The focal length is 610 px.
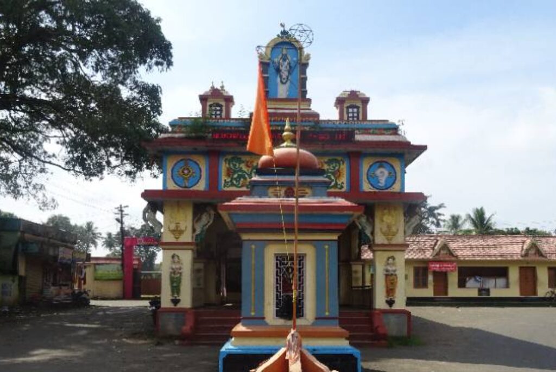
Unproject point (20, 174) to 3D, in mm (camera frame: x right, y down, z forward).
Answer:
(-10463, -475, 24953)

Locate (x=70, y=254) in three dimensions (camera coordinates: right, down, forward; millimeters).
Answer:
(-11370, 3740, 33656)

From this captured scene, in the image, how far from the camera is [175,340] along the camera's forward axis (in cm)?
1545

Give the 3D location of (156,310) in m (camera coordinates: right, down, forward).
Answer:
(-3.48, 3.56, 17.58)

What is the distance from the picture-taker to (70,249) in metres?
33.8

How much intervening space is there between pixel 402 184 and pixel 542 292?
20.2 meters

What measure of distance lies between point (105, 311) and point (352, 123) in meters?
15.0

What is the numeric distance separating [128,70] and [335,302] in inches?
596

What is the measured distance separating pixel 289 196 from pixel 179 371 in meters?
3.91

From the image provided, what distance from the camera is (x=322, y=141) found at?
16.2 metres

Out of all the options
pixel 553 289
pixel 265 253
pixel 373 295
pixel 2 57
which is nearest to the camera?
pixel 265 253

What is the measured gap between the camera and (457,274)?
3281 centimetres

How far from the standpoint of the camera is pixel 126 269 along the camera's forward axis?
131 feet

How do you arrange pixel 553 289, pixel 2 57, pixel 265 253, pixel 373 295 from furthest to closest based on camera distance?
pixel 553 289 → pixel 2 57 → pixel 373 295 → pixel 265 253

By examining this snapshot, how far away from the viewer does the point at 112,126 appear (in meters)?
21.2

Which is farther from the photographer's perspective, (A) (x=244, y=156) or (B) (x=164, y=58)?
(B) (x=164, y=58)

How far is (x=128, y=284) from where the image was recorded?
39844 millimetres

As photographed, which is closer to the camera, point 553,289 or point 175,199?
point 175,199

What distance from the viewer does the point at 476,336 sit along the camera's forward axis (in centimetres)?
1694

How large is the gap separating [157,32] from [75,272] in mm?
18356

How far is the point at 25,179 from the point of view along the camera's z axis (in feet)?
82.2

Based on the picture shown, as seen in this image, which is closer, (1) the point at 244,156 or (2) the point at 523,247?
(1) the point at 244,156

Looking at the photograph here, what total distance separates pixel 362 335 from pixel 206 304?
5992mm
